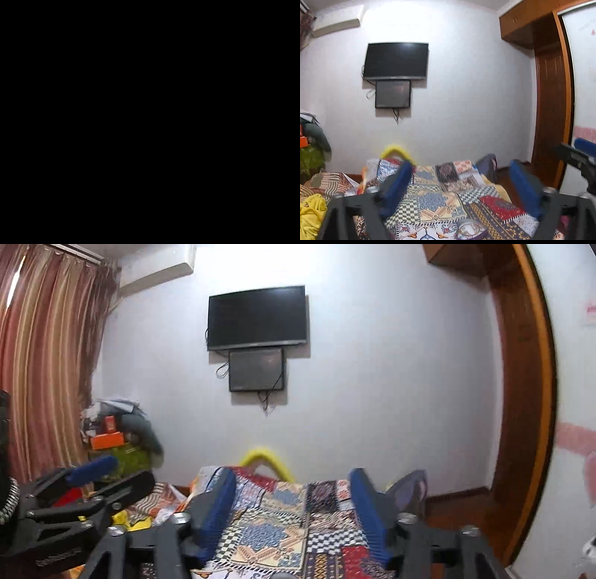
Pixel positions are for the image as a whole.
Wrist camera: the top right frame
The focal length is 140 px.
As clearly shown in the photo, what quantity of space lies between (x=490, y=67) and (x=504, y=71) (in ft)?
0.804

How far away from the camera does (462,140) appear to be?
5.691ft

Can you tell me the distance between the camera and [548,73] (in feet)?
5.419

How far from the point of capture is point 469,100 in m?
1.712

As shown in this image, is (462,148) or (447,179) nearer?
(447,179)

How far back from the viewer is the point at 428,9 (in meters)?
1.450

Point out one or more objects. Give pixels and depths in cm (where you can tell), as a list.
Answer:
- wooden wardrobe (552, 91): 159.7 cm
- purple heart-shaped jewelry box (470, 232): 32.1 cm
- television (396, 61): 137.4 cm
- yellow cloth (303, 223)
- patchwork bedspread (438, 195): 54.4 cm

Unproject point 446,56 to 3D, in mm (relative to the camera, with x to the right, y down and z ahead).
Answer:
(-32, -776, 1588)

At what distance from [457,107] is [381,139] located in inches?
38.75

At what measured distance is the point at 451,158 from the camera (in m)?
1.717

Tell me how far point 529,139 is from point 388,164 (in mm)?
2179

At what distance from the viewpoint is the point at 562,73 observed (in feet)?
4.547

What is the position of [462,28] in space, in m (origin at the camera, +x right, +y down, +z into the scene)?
(0.164, -1.232, 1.600)

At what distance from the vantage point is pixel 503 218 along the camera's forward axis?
1.239ft

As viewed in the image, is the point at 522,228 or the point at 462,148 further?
the point at 462,148

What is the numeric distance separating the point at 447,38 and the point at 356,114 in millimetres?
1430

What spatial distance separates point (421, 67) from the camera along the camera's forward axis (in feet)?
4.790

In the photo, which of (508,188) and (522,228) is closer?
(522,228)
